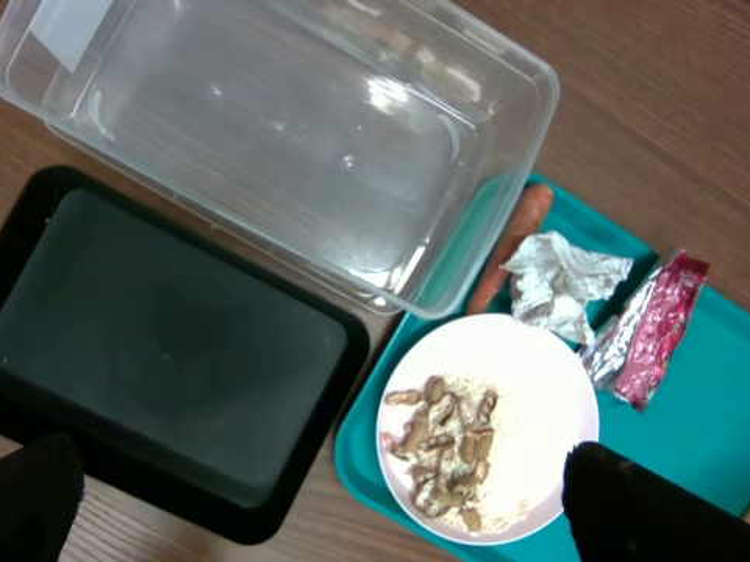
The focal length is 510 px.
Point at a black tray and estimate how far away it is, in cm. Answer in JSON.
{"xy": [150, 359], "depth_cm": 38.9}
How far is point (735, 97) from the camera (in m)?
0.458
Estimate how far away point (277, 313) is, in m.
0.402
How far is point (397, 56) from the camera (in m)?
0.405
